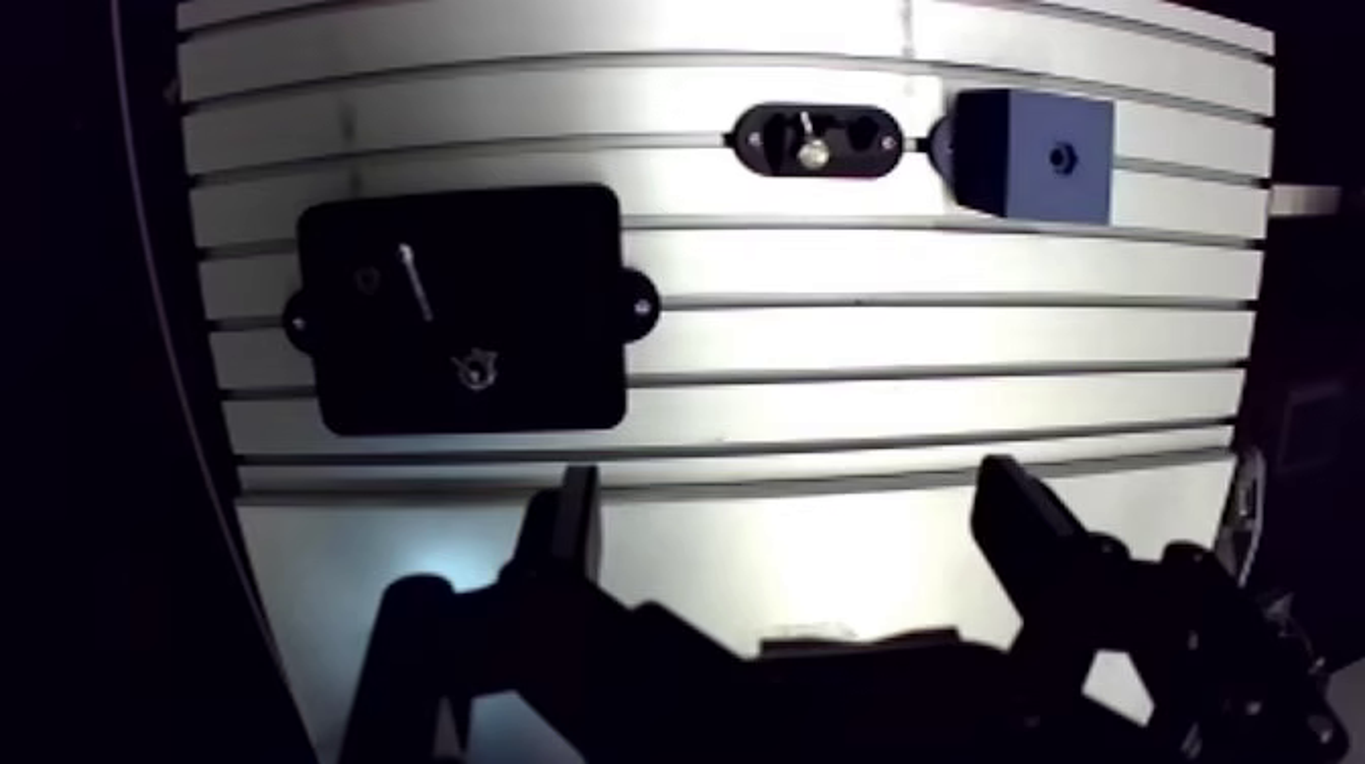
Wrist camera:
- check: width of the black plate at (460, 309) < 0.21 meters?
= yes
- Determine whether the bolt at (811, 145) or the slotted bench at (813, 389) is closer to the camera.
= bolt
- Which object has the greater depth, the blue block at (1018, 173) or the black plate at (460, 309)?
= black plate
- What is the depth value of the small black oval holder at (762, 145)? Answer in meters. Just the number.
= 0.437
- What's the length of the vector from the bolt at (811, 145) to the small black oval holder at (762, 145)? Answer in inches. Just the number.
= 1.1
